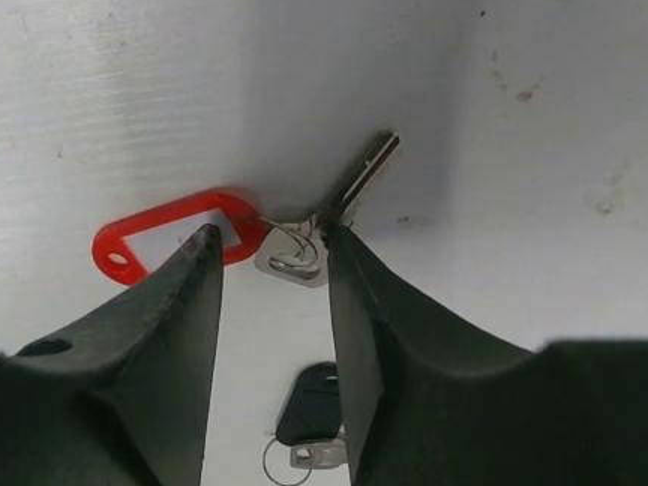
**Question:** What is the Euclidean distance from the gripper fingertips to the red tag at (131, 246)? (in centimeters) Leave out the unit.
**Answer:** 4.0

